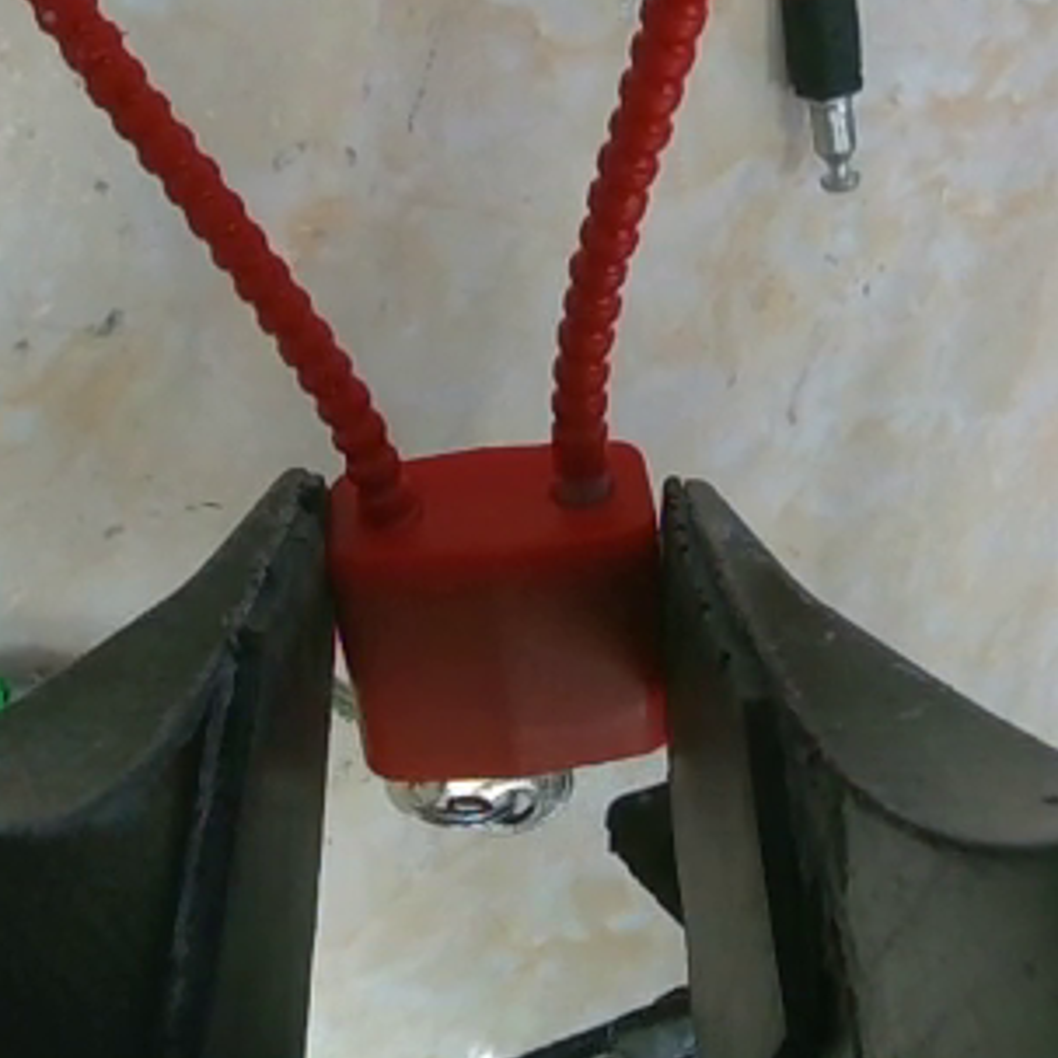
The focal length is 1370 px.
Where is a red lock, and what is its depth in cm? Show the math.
Position in the image: (497, 616)
Endpoints: (486, 448), (509, 772)
Span in the image = √((509 - 486)² + (772 - 448)²) = 325 px
Real span ≈ 3.4 cm
Depth = focal length · real span / span in the image = 1370 · 3.4 / 325 = 14.3 cm
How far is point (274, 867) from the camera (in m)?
0.099
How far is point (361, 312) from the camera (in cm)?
25.9
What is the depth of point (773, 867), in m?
0.079
